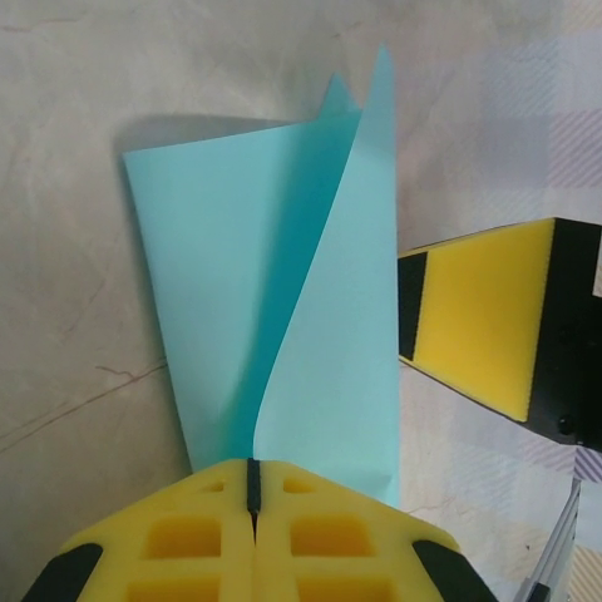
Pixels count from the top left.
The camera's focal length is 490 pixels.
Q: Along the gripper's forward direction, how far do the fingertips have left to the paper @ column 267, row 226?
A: about 2.6 centimeters
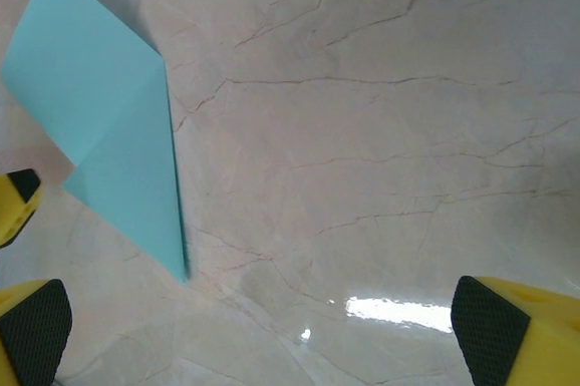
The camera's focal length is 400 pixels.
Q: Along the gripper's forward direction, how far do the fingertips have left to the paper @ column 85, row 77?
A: about 17.0 centimeters
